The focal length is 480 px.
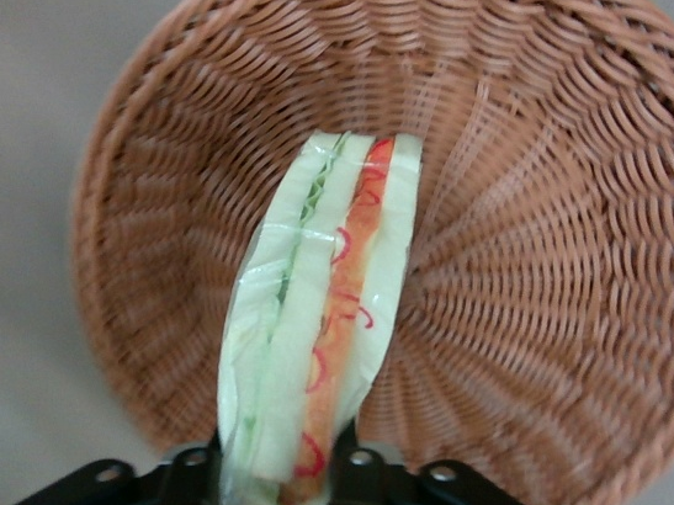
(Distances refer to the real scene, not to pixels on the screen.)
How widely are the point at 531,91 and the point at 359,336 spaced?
0.142m

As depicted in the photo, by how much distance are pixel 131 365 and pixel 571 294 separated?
22.6 cm

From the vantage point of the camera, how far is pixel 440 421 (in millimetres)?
272

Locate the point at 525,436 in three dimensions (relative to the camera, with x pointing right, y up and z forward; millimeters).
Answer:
(102, -100, 257)

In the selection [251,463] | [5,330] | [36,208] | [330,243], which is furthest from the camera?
[5,330]

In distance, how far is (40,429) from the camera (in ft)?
1.100

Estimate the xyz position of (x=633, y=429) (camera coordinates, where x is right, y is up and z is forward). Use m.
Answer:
(0.138, -0.082, 0.220)

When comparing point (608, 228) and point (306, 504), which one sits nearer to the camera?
point (306, 504)

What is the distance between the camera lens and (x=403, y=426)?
0.276 metres

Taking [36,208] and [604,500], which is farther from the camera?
[36,208]

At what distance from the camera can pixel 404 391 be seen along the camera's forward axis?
27.0 cm

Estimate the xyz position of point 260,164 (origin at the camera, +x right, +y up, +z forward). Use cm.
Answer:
(-3.8, 4.4, 24.1)

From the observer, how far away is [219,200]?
0.250 metres

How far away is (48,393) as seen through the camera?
1.062 ft

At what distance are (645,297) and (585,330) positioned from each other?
0.108 ft

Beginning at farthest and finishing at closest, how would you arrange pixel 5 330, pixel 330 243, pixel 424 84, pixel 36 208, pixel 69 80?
pixel 5 330 → pixel 36 208 → pixel 69 80 → pixel 424 84 → pixel 330 243

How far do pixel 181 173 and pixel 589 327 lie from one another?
220 millimetres

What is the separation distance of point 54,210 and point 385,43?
211 millimetres

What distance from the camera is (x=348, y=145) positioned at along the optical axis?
17.1cm

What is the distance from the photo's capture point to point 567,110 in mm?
209

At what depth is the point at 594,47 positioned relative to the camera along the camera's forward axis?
0.179 metres

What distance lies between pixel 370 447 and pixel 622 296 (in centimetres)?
17.0

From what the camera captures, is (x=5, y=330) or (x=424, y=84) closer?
(x=424, y=84)
